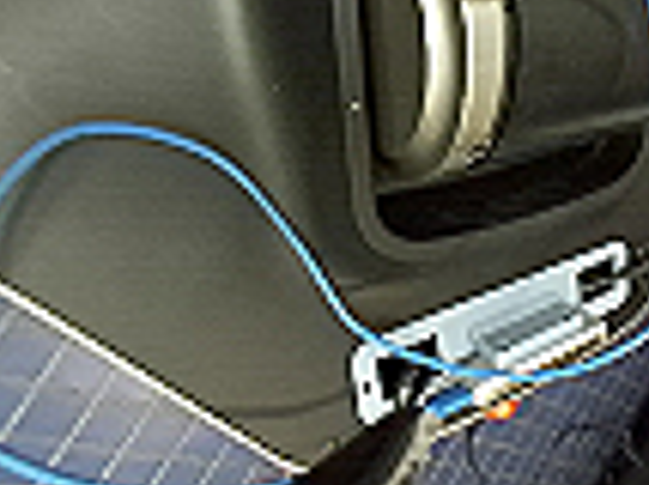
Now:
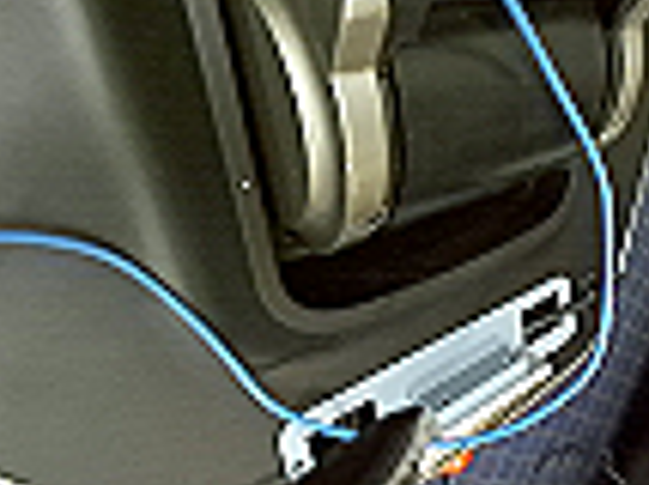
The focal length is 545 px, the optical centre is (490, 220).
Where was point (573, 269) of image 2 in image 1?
[631, 237]
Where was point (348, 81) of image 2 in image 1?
[479, 9]
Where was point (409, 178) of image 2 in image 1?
[514, 114]
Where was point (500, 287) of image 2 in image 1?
[561, 245]
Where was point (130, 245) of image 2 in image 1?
[244, 157]
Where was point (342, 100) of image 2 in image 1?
[471, 27]
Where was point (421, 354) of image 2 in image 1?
[482, 300]
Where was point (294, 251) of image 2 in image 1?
[384, 183]
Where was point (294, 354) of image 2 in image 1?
[378, 279]
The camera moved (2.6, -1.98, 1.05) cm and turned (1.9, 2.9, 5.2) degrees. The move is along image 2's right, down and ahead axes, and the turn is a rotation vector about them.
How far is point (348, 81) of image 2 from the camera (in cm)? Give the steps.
Same point in image 1: (479, 9)
Lens distortion: small
Without the rotation = (479, 9) rotated by (-1.9, -2.9, -5.2) degrees = (434, 32)
Disparity in x = 434 − 348 = 86 px
Pixels from centre = 434 − 490 = -56 px
Depth = (focal length × move right − pixels from centre × move ahead) / disparity = (545 × 2.6 − (-56) × 1.05) / 86 = (1417 − (-58.8)) / 86 = 1475.8 / 86 = 17.2 cm
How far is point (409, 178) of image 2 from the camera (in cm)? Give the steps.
Same point in image 1: (514, 114)
Lens distortion: small
Without the rotation = (514, 114) rotated by (-1.9, -2.9, -5.2) degrees = (478, 132)
Disparity in x = 478 − 409 = 69 px
Pixels from centre = 478 − 490 = -12 px
Depth = (focal length × move right − pixels from centre × move ahead) / disparity = (545 × 2.6 − (-12) × 1.05) / 69 = (1417 − (-12.6)) / 69 = 1429.6 / 69 = 20.7 cm
